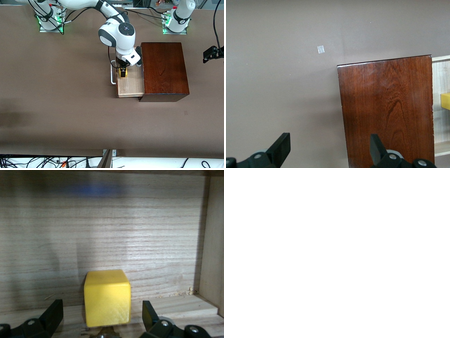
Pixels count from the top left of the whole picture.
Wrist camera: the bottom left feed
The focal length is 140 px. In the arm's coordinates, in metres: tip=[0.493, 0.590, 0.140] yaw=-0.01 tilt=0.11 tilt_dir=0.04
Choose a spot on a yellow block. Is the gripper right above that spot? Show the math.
Yellow block: at (107, 296)
Going straight down, the gripper lands at: (104, 303)
Gap right in the image ≈ 0.003 m
Gap up in the image ≈ 0.017 m
Image right, in the arm's axes = (cos(yaw), sin(yaw)) = (cos(-0.01), sin(-0.01)) = (1.000, -0.010)
Image up, in the arm's axes = (-sin(yaw), cos(yaw)) = (0.010, 1.000)
Move = gap right × image right + gap up × image up = 0.003 × (1.000, -0.010) + 0.017 × (0.010, 1.000) = (0.003, 0.017) m
Goal = tip + move = (0.493, 0.590) + (0.003, 0.017) = (0.496, 0.607) m
Length of the move = √(0.003² + 0.017²) = 0.017 m
Lined up (within 0.02 m)? 0.017 < 0.02, so yes
